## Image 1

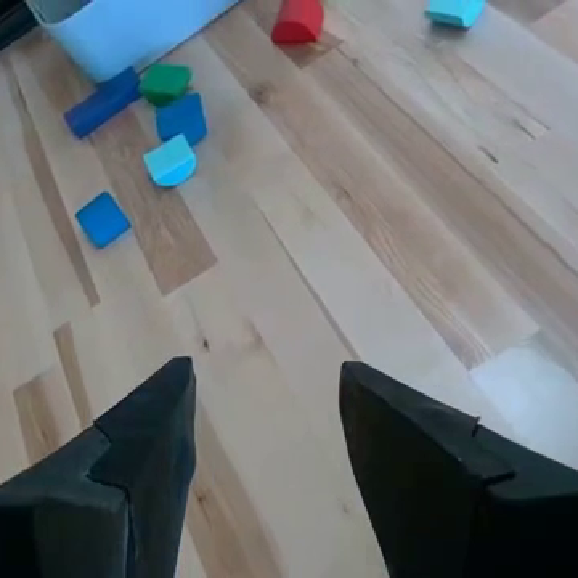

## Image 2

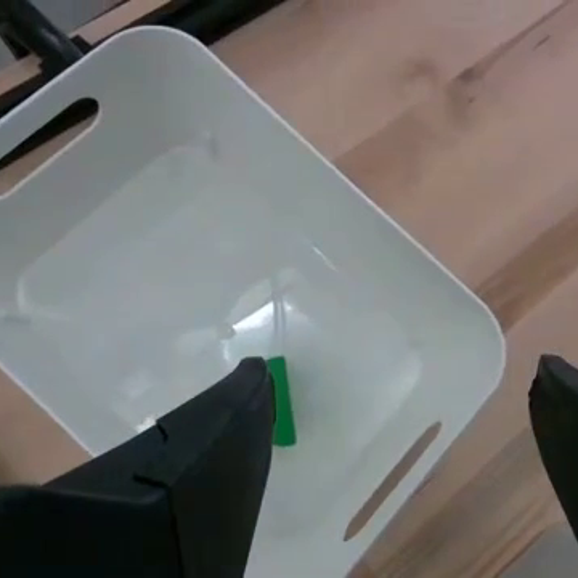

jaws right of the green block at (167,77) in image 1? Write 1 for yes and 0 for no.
1

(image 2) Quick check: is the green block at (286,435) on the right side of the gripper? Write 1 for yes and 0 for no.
0

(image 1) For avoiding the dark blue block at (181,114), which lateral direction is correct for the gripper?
right

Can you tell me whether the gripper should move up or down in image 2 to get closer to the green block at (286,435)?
down

